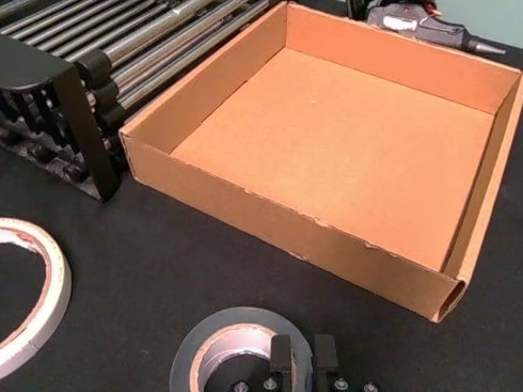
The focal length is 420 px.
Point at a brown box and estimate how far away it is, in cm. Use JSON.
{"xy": [265, 207], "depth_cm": 21.8}
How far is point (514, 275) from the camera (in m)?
0.23
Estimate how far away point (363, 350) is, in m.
0.20
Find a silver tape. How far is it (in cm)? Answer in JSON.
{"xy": [215, 358], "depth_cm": 19.4}
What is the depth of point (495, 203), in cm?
26.9
